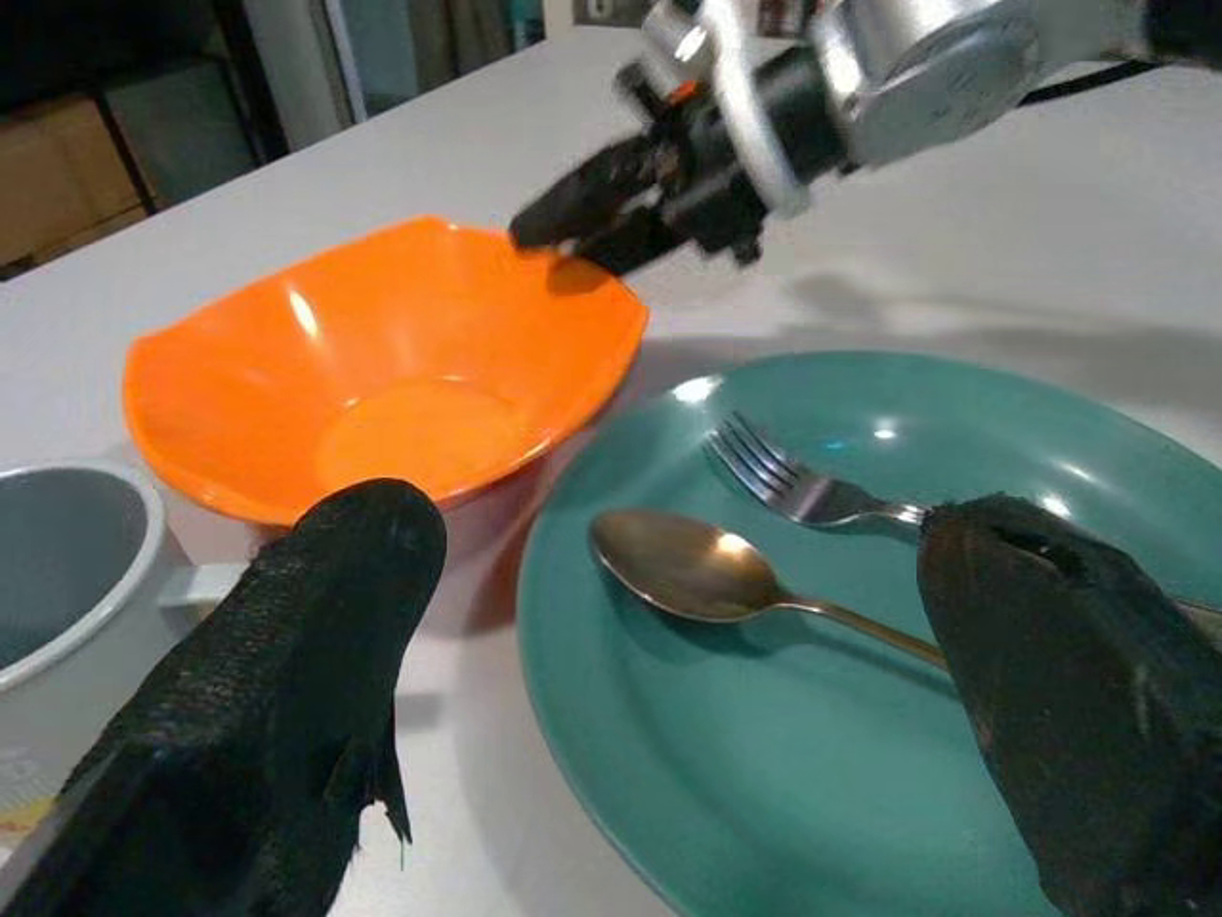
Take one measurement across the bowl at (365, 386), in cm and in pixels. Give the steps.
True size ≈ 17.1 cm
Edge pixels: (161, 476), (615, 278)
Apparent size = √((615 − 161)² + (476 − 278)²) = 495 px
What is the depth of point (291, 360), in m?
0.336
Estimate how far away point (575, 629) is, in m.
0.231
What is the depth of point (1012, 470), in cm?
28.0
